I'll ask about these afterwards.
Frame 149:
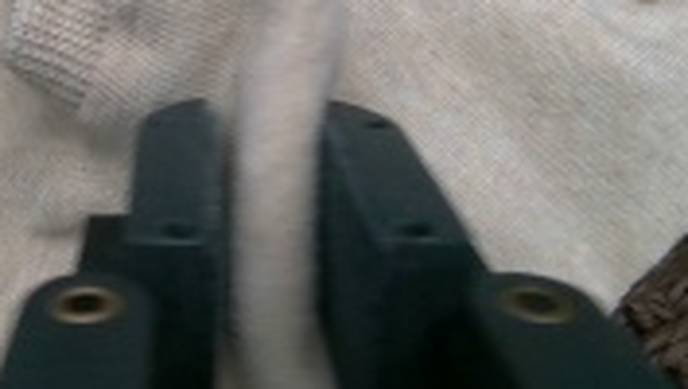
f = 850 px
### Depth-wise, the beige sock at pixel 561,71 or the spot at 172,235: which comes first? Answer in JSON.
{"estimate": "spot at 172,235"}

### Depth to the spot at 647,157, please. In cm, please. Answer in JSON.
{"estimate_cm": 14.1}

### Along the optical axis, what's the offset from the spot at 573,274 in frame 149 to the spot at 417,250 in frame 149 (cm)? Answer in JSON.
{"estimate_cm": -5.7}

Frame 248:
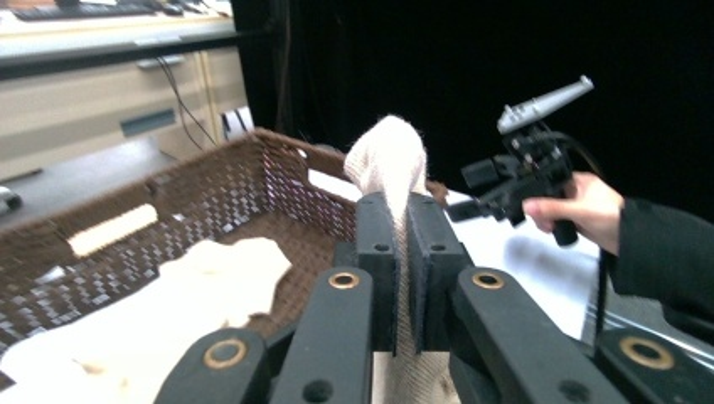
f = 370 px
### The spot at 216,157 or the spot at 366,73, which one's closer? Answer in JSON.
{"estimate": "spot at 216,157"}

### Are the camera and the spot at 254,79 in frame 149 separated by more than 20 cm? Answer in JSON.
{"estimate": false}

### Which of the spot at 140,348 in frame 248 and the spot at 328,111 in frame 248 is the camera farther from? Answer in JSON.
{"estimate": "spot at 328,111 in frame 248"}

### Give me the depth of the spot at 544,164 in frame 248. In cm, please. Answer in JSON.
{"estimate_cm": 36.8}

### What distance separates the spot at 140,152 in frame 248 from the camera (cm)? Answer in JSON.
{"estimate_cm": 209.5}

